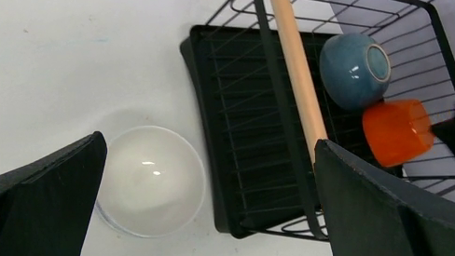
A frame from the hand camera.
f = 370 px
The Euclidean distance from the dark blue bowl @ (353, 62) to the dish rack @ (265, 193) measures 26 centimetres.
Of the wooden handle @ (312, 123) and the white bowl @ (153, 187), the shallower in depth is the wooden handle.
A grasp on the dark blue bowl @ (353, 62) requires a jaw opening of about 12 centimetres.
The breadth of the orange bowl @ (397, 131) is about 11 centimetres.
